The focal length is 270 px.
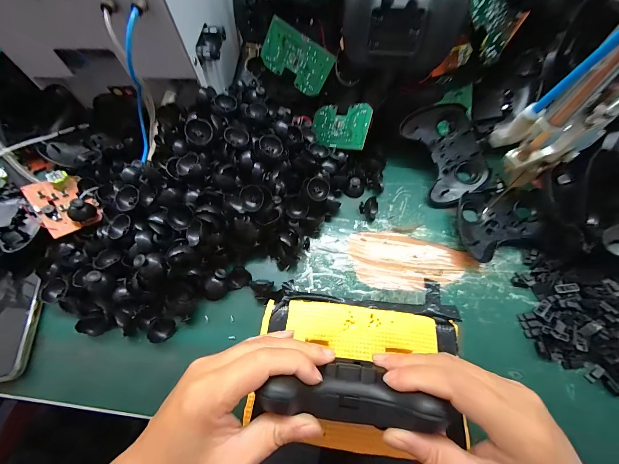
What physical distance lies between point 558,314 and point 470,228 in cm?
11.8

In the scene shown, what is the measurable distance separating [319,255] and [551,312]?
249 millimetres

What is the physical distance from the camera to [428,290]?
0.298 m

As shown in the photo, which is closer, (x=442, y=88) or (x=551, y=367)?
(x=551, y=367)

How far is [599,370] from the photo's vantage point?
25.8cm

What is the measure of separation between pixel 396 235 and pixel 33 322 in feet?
1.351

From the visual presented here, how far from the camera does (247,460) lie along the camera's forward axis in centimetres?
15.0

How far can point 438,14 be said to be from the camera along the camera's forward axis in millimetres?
264

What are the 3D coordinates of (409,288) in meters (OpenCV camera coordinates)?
(0.112, 0.063, 0.300)

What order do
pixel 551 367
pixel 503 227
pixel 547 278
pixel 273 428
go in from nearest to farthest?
pixel 273 428 → pixel 551 367 → pixel 547 278 → pixel 503 227

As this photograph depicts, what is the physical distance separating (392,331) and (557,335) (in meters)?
0.158

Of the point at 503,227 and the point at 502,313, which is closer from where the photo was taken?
the point at 502,313

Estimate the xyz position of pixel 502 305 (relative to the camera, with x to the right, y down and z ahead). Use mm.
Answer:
(207, 79, 291)

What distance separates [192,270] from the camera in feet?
0.943

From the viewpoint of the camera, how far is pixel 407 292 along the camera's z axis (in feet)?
0.975

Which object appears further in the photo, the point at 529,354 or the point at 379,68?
the point at 379,68

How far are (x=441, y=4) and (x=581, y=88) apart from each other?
0.645 ft

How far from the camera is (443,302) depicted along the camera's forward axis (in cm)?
29.3

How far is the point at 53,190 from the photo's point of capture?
1.081ft

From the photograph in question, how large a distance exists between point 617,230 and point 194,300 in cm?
43.7

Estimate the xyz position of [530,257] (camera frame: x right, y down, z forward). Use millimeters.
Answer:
(253, 29, 309)

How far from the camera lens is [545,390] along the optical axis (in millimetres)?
257

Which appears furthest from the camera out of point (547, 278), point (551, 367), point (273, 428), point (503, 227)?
point (503, 227)
